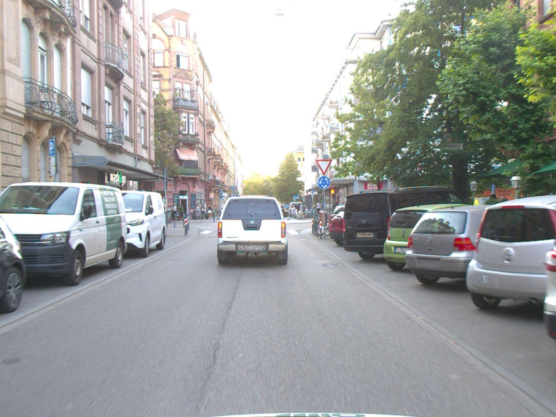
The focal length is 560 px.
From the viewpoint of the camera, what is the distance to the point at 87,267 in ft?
37.3

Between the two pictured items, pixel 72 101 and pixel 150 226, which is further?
pixel 72 101

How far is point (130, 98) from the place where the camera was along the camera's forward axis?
3194 cm

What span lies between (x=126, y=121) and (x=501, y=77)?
2080cm

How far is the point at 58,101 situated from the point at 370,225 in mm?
11609

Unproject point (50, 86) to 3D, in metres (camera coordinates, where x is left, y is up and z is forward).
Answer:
(8.14, 4.15, 20.23)

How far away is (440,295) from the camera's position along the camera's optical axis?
960 centimetres

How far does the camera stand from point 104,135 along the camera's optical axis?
26.0m

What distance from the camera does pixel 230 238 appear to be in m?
13.9

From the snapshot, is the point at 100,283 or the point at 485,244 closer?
the point at 485,244

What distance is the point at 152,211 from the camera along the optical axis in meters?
17.2

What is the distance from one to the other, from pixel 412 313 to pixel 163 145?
151ft

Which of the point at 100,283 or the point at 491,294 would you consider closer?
the point at 491,294

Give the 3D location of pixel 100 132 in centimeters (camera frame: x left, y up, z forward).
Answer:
(809, 329, 2575)

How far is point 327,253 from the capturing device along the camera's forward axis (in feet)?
61.7

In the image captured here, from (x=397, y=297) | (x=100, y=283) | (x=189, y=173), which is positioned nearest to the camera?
(x=397, y=297)

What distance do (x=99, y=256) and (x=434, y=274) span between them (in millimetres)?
6933

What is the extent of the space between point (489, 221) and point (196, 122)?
5501 cm

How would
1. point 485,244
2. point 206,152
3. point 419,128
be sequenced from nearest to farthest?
point 485,244 < point 419,128 < point 206,152

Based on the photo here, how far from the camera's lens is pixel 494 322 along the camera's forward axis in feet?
24.0

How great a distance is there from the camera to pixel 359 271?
1345cm

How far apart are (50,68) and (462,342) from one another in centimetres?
1831

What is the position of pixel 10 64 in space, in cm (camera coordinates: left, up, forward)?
(780, 401, 1656)
